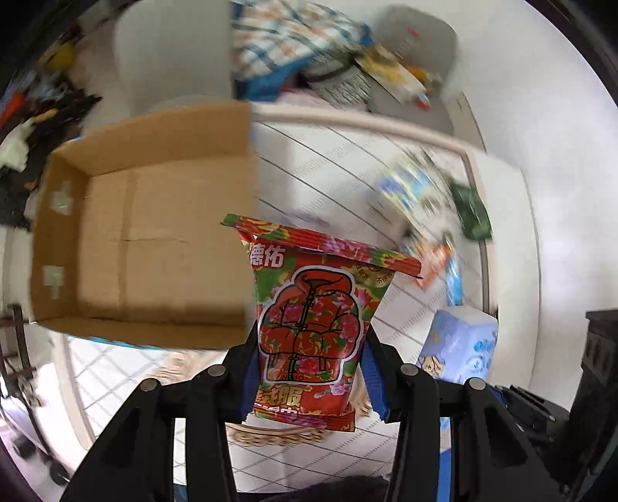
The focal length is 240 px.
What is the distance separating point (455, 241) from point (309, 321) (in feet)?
1.22

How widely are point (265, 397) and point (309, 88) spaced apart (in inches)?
37.27

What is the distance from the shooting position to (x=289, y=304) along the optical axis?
0.300ft

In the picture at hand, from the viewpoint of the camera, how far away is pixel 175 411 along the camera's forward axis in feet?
0.20

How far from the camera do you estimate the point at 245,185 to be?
0.962 ft

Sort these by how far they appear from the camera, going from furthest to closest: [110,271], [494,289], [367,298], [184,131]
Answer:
[494,289] > [110,271] > [184,131] > [367,298]

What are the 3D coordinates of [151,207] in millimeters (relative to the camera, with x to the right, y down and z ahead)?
(-220, -77, 268)

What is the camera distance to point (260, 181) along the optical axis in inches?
12.07

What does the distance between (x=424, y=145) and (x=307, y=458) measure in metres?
0.58

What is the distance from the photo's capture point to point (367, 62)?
638 millimetres

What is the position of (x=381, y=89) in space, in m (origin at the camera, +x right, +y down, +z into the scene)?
(0.267, -0.656, 0.692)

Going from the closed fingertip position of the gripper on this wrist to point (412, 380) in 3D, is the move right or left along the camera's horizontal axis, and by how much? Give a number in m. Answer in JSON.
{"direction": "right", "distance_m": 0.035}

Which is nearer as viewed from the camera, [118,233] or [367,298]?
[367,298]

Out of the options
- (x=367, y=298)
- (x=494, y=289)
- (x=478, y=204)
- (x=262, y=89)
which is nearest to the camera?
(x=367, y=298)

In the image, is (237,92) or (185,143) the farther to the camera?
(237,92)

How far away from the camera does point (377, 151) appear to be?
0.35m

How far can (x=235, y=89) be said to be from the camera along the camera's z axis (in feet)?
1.93

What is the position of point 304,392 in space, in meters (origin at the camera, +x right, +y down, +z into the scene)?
(-0.003, 0.063, 0.103)

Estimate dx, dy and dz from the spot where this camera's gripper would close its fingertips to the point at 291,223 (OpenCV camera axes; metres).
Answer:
(-0.025, -0.087, 0.179)

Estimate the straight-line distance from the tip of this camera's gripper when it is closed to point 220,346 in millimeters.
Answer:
94

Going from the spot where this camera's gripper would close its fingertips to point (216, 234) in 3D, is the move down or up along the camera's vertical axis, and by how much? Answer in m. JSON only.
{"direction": "up", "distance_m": 0.070}

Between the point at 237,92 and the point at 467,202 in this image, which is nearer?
the point at 467,202

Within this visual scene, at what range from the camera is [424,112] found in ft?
2.35

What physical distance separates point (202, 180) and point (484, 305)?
0.52 metres

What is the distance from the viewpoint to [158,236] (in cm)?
26.7

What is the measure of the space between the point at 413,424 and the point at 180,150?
343 mm

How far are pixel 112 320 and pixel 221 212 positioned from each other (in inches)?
8.85
